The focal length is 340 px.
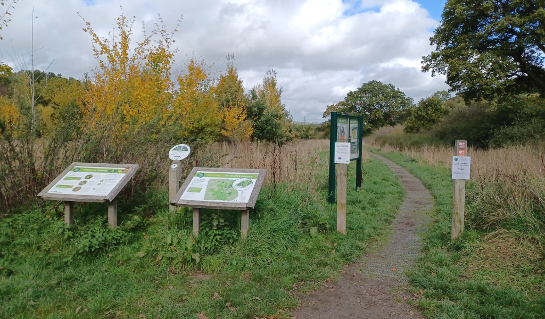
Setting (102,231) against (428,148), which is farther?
(428,148)

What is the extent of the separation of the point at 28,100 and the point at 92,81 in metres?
3.59

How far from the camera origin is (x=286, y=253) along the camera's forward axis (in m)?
5.00

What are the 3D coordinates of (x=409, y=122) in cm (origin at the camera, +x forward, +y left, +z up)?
(4172, -1666, 456)

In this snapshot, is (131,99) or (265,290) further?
(131,99)

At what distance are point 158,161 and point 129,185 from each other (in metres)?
0.87

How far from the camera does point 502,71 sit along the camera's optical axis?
2041 centimetres

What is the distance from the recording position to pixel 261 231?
5219mm

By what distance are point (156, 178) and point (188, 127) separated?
573cm

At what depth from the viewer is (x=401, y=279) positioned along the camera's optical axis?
14.7ft

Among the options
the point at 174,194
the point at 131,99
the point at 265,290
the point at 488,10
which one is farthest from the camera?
the point at 488,10

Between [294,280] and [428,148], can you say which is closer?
[294,280]

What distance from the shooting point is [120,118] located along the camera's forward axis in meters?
7.29

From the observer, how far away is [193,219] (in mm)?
5031

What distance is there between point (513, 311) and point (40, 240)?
6.06 m

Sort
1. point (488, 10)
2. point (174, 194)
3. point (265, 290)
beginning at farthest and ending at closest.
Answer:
point (488, 10), point (174, 194), point (265, 290)

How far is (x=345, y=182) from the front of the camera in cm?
597

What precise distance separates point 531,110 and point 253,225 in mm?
24458

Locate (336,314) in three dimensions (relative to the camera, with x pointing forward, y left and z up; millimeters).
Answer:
(3650, -677, -1650)

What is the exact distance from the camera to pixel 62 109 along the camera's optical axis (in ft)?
23.3

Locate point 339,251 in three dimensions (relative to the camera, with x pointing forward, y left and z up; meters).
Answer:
(5.30, -1.04, -1.42)

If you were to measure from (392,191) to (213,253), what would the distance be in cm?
673

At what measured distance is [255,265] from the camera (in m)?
4.71
